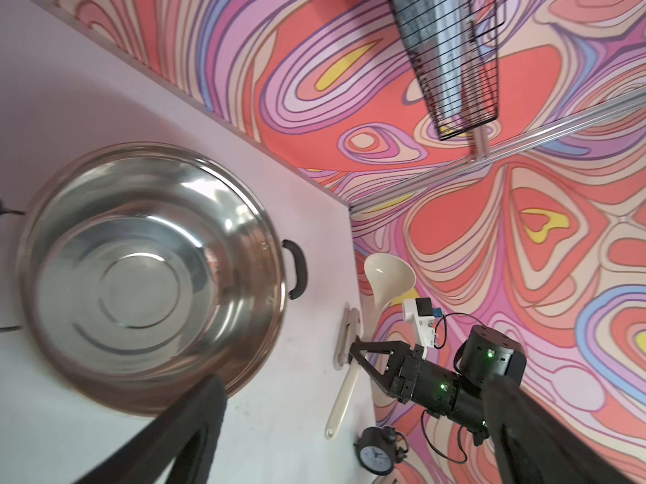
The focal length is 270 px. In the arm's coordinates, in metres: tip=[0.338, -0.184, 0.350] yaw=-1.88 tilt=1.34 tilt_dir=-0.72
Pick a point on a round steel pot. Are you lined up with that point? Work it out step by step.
Round steel pot: at (150, 266)
Going straight down, the gripper lands at: (14, 426)
Gap right in the image ≈ 0.039 m
Gap up in the image ≈ 0.166 m
Image right, in the arm's axes = (cos(yaw), sin(yaw)) = (cos(-1.88), sin(-1.88)) = (-0.304, -0.953)
Image up, in the arm's axes = (-sin(yaw), cos(yaw)) = (0.953, -0.304)
Move = gap right × image right + gap up × image up = 0.039 × (-0.304, -0.953) + 0.166 × (0.953, -0.304) = (0.146, -0.088) m
New position = tip + move = (0.338, -0.184) + (0.146, -0.088) = (0.484, -0.272) m
Length of the move = √(0.146² + (-0.088)²) = 0.170 m
Lined up (within 0.02 m)? 0.170 ≥ 0.02, so no
